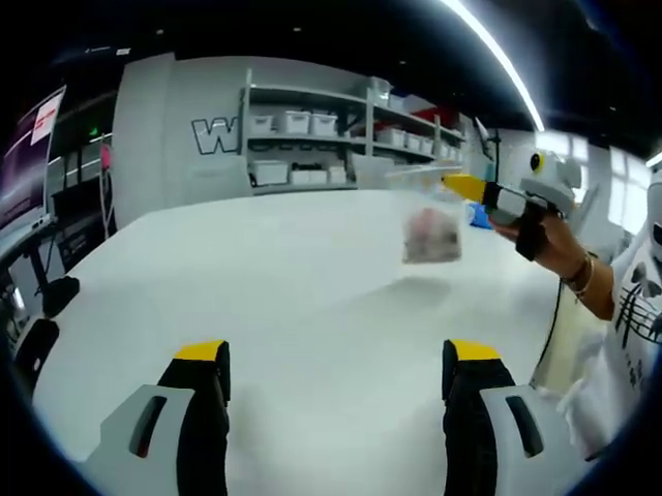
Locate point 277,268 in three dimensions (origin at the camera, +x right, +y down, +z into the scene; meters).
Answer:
(-0.079, 0.027, 0.292)

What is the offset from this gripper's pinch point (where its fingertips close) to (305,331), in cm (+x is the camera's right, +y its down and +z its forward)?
(-2.3, 2.0, 5.4)

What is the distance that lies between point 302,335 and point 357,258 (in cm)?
17.6

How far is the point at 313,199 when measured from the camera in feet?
2.927

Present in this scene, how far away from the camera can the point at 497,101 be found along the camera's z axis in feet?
9.091

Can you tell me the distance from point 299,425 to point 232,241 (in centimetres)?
36.5

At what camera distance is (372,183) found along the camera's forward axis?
1.546m

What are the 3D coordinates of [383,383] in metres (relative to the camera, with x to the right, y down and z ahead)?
(0.032, 0.092, 0.127)

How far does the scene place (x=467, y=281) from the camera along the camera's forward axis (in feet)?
0.856

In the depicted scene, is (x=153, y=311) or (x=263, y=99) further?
(x=263, y=99)

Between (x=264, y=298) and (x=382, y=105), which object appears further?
(x=382, y=105)

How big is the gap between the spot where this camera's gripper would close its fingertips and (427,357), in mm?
85

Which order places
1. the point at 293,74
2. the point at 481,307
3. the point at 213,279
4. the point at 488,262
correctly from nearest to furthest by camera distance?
the point at 481,307 < the point at 213,279 < the point at 488,262 < the point at 293,74

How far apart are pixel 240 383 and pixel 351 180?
9.362 ft

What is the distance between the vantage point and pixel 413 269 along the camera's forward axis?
11.70 inches

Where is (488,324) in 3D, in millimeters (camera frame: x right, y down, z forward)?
(155, 77, 173)

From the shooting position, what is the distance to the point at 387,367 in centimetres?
14.1

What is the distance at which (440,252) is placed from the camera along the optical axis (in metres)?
0.226

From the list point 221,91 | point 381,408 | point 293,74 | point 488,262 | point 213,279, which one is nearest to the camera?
point 381,408

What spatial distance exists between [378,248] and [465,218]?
19.48 inches

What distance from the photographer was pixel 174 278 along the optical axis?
0.793 feet

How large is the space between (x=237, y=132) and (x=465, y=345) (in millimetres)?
2904

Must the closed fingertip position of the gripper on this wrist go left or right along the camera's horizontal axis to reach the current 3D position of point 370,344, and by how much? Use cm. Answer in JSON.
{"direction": "right", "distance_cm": 3.1}

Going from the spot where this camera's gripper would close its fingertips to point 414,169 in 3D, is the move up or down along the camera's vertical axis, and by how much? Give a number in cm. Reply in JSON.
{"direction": "up", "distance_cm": 13.7}

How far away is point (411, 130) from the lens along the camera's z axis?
328.5 centimetres

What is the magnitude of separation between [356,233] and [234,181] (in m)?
1.151

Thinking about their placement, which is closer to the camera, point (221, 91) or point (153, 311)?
point (153, 311)
